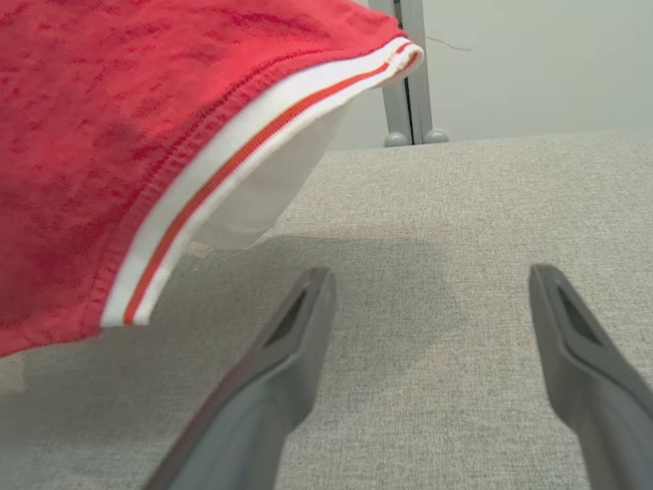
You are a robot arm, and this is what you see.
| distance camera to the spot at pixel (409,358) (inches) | 9.2 |
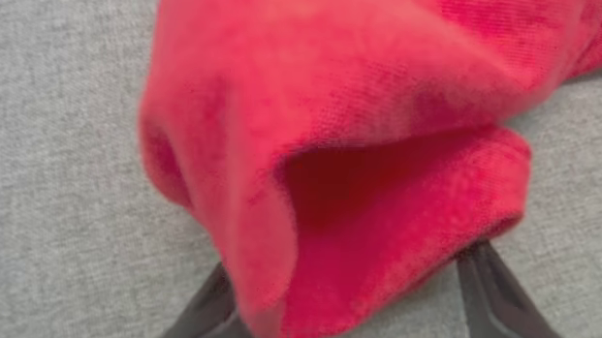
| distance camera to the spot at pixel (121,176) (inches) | 4.5 |
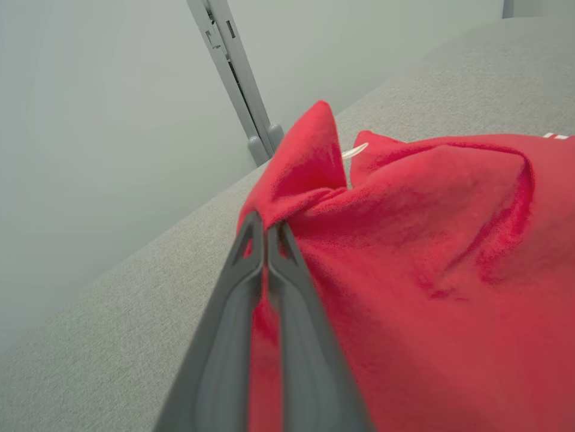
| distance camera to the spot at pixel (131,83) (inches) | 21.3 |
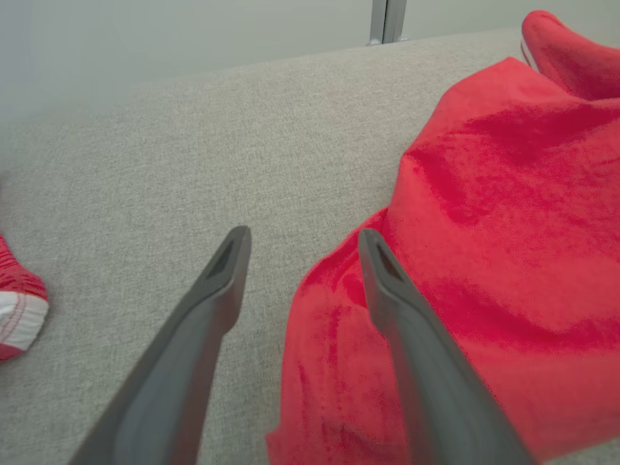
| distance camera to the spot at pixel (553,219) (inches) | 6.0 |
